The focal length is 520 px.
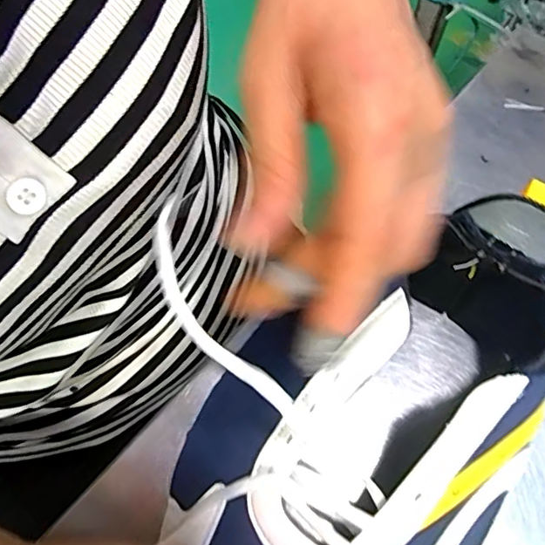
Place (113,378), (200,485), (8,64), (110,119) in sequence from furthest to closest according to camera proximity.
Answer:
(113,378)
(200,485)
(110,119)
(8,64)

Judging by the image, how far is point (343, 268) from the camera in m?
0.149

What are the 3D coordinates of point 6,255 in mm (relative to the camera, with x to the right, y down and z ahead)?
(-82, -6, 159)

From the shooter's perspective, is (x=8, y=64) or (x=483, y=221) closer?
(x=8, y=64)

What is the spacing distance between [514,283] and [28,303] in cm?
22.3

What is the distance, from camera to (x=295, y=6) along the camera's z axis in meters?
0.156

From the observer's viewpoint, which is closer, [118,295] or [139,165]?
[139,165]

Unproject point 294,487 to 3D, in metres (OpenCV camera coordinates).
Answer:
(0.009, 0.091, 0.229)

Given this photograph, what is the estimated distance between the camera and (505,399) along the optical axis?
21.3 cm

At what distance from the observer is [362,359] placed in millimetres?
227

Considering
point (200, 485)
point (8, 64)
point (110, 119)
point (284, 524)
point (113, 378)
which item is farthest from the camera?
point (113, 378)

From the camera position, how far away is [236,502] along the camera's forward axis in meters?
0.237

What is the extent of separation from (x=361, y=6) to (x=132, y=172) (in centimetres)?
9.2

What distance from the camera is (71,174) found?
0.535 ft

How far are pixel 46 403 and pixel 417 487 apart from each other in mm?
225

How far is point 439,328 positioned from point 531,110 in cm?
19.2

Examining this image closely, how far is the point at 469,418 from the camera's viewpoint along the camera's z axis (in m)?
0.213

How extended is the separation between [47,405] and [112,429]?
0.056 metres

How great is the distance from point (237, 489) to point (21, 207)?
0.507ft

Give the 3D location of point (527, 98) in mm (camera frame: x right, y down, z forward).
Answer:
(190, -131, 381)

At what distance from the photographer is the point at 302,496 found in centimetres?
22.9

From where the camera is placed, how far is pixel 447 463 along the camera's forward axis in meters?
0.217
